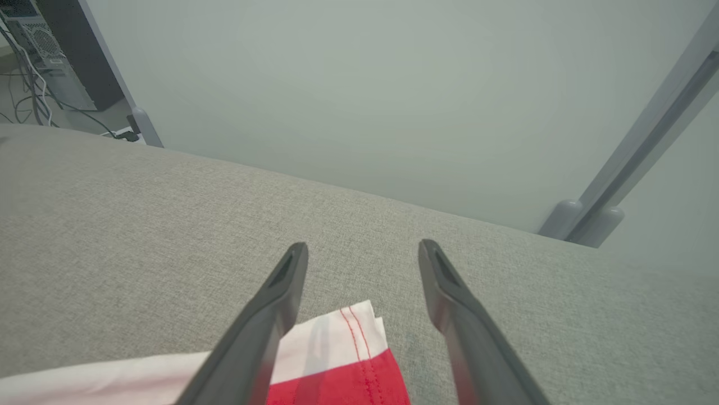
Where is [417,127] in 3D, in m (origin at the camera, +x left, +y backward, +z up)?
(-0.101, -0.475, 0.170)

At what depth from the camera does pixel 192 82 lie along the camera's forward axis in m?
0.581

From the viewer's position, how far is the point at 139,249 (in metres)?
0.193

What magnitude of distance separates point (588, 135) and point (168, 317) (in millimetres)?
531

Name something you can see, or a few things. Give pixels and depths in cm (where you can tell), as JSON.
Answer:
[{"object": "garment", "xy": [336, 359]}, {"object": "computer tower", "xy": [40, 51]}, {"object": "grey post", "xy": [646, 146], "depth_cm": 37.1}]

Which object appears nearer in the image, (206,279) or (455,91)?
(206,279)

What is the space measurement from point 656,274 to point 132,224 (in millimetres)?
402

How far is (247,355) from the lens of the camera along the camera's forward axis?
6.3cm

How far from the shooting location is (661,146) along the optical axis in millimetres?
363

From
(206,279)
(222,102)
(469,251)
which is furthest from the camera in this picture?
(222,102)

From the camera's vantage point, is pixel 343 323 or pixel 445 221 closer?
pixel 343 323

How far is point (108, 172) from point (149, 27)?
43.4 cm

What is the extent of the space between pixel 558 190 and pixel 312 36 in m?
0.476

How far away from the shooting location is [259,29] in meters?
0.457

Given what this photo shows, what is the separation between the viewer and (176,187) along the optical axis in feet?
0.816

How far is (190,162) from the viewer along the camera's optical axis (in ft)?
0.927

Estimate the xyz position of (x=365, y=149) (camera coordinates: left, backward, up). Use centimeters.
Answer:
(-1.4, -54.2, 15.2)

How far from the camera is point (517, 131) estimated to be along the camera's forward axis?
42.1 cm
